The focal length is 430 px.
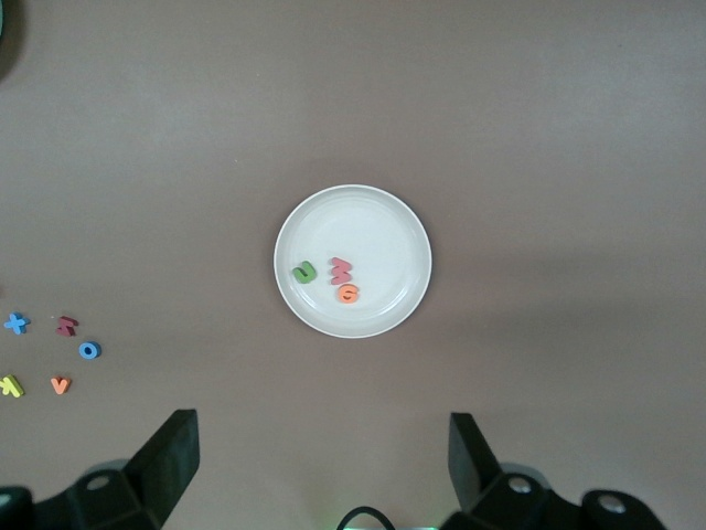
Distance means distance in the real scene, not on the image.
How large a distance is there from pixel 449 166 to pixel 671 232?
0.302m

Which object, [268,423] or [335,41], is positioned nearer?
[335,41]

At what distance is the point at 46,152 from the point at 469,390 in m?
0.644

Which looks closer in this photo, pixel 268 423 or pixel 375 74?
pixel 375 74

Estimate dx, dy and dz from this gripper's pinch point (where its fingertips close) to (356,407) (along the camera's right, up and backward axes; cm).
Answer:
(1.2, -14.3, -44.7)

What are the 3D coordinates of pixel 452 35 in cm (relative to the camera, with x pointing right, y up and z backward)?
(11.5, 27.2, -50.1)

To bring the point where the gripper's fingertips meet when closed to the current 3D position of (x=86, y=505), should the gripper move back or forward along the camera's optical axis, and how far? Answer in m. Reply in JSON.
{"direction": "back", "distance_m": 0.066}

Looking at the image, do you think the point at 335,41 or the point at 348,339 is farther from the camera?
the point at 348,339

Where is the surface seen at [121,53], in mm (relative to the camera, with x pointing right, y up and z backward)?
(-283, 258, -512)

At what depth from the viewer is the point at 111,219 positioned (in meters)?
0.558

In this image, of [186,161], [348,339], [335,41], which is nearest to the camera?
[335,41]

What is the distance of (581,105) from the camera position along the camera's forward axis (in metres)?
0.515

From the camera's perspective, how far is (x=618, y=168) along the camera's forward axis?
0.530 meters

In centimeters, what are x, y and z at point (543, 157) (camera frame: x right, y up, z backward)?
(23.4, 13.6, -52.9)

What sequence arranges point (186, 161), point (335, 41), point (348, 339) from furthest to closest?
point (348, 339), point (186, 161), point (335, 41)

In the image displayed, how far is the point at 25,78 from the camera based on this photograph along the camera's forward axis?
20.54 inches

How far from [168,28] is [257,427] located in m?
0.540

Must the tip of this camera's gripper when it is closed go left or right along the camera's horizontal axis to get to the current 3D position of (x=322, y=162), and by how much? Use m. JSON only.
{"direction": "left", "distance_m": 0.031}

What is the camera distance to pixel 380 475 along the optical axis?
0.636 meters

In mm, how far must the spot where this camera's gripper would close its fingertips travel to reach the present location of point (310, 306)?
409

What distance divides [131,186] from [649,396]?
762 millimetres

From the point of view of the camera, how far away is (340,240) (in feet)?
1.814

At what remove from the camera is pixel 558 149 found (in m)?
0.527

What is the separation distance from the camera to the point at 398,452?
2.054ft

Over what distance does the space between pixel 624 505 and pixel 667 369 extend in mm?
626

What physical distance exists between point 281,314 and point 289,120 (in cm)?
25.1

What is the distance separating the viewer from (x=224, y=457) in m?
0.636
